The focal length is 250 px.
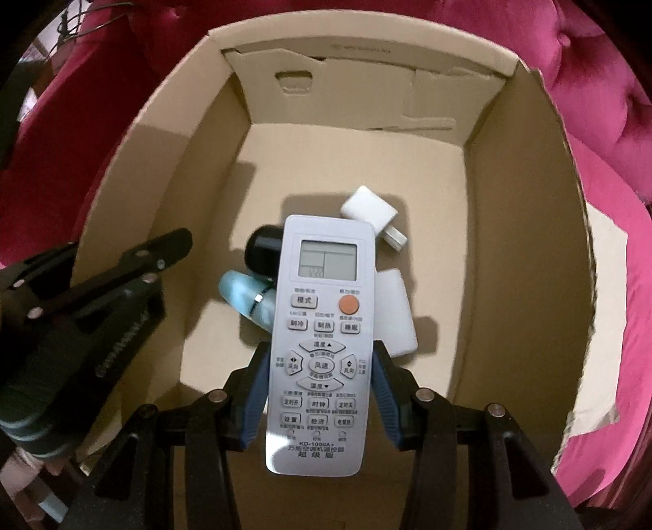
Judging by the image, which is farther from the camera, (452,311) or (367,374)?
(452,311)

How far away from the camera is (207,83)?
11.9cm

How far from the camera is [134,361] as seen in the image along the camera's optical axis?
11.5 centimetres

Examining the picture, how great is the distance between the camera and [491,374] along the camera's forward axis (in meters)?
0.113

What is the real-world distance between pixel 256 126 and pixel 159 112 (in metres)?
0.126

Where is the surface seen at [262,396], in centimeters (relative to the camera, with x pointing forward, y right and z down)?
(9.2, -2.3, 4.7)

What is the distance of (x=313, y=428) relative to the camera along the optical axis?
9.7 centimetres

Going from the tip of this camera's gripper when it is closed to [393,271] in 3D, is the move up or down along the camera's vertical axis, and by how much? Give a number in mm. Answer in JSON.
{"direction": "up", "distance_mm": 41}

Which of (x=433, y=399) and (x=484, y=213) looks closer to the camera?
(x=433, y=399)

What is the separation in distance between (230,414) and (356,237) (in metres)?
0.094

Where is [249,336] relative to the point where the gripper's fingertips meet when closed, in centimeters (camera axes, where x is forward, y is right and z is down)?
(3.9, -5.0, 0.3)

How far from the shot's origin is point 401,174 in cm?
17.9

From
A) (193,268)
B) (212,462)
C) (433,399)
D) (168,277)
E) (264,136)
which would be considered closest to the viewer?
(212,462)

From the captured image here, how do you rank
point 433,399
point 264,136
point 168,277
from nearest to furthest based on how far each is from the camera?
point 433,399 → point 168,277 → point 264,136

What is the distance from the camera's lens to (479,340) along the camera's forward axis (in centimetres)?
13.6

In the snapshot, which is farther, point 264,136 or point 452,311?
point 264,136

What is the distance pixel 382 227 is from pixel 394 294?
4.0 cm

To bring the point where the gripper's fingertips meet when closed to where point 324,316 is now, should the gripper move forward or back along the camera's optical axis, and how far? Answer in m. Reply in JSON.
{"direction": "back", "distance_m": 0.019}

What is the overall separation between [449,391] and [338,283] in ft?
0.384

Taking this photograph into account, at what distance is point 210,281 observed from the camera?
0.180 metres

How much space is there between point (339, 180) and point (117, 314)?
0.171 m

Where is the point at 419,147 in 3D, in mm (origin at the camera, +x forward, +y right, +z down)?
(182, 86, -114)

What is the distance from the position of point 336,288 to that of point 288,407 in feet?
0.190

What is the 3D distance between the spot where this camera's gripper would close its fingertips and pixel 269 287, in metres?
0.051

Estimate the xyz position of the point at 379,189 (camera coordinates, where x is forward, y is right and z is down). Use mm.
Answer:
(178, 46, -69)

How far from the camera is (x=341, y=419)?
99 mm

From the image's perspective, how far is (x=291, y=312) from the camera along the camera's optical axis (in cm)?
10.9
